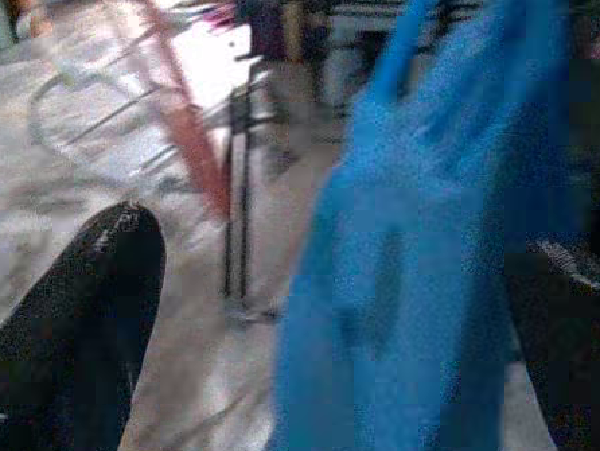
Which is closer to where the photo was taken from, the spot at (176, 397) or the spot at (66, 440)?
The spot at (66, 440)
depth from camera for the spot at (58, 280)
~7.3 cm
More than 200 cm between the camera and the spot at (203, 327)?
No
Quick one: depth of the spot at (191, 381)?
~94.0 cm
Please report the distance between the lens and the spot at (100, 264).
~7.7 cm
